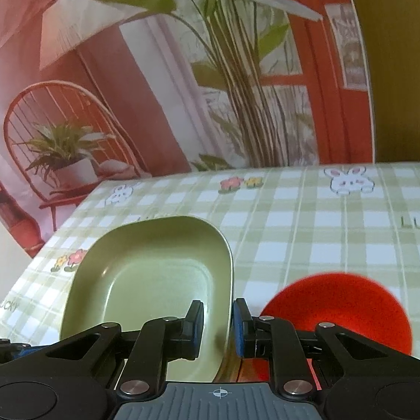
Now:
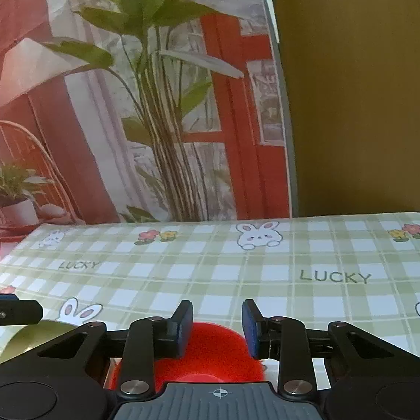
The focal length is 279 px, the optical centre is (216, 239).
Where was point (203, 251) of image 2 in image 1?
[298, 197]
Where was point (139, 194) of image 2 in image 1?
[212, 140]
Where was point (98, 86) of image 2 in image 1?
[160, 32]
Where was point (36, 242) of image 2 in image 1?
[101, 201]
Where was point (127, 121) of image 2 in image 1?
[197, 66]
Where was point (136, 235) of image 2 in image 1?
[218, 184]
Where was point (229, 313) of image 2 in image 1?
[341, 261]
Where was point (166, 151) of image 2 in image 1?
[243, 95]
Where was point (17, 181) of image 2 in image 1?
[71, 140]
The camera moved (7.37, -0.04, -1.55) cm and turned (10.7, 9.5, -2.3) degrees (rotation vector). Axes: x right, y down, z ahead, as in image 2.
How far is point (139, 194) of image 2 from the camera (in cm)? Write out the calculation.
Match in image 1: (212, 140)
Lens distortion: too large to triangulate
Estimated depth: about 58.0 cm
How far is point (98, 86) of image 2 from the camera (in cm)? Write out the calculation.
Match in image 1: (160, 32)
Lens distortion: too large to triangulate
Estimated depth: about 43.2 cm
